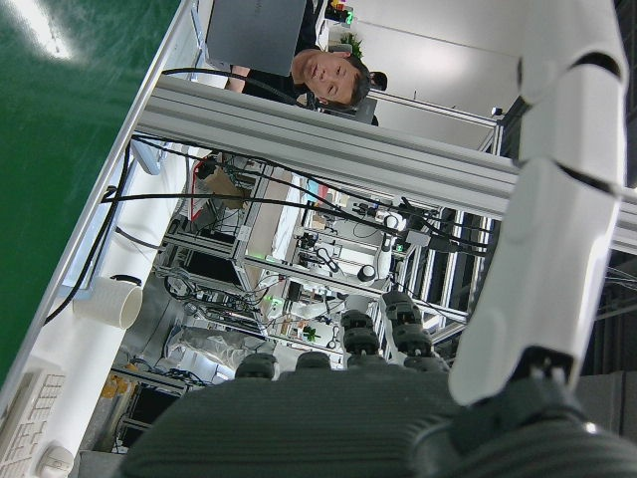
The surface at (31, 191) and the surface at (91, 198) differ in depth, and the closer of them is the surface at (31, 191).
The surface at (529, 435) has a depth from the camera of 7.5 centimeters.
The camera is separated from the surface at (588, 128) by 12.9 centimeters.
